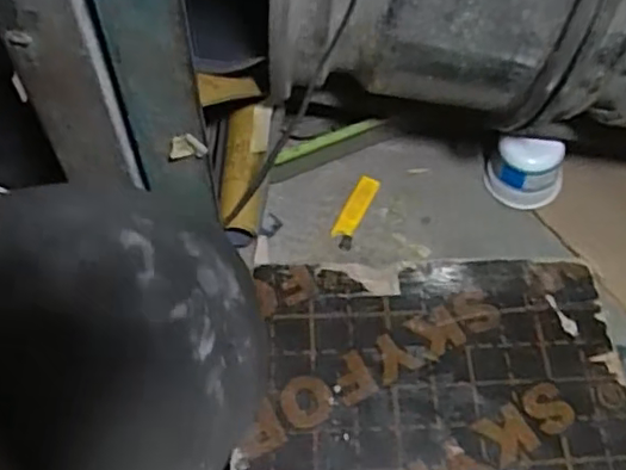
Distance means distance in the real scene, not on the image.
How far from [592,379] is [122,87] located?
1.399 ft

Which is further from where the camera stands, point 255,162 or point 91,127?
point 255,162

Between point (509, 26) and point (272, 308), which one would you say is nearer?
point (509, 26)

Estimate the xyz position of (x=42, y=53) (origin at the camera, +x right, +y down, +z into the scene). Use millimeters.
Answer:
(-139, -94, 368)

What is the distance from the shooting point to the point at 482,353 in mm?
578

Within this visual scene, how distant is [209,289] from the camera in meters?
0.236

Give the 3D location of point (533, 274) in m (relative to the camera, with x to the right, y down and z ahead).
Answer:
(0.195, 0.035, 0.612)

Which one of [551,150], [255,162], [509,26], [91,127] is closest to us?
[91,127]

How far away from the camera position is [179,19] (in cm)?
32.7

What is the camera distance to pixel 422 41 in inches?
21.26

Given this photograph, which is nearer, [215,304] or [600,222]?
[215,304]

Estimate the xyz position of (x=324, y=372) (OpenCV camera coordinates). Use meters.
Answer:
(0.010, 0.110, 0.565)

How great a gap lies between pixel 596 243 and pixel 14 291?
2.460 ft

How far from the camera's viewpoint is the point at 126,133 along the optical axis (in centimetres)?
41.7

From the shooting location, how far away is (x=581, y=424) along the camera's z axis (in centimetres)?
54.7

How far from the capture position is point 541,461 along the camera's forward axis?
1.740 ft

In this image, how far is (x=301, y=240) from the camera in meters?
0.824

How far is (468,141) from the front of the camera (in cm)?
90.8

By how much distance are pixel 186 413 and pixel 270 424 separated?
328mm

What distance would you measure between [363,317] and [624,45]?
29.9 cm

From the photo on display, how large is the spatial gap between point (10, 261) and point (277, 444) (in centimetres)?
35.7

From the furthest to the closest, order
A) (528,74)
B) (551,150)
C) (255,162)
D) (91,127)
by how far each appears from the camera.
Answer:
1. (551,150)
2. (255,162)
3. (528,74)
4. (91,127)

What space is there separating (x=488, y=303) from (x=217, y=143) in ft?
0.968
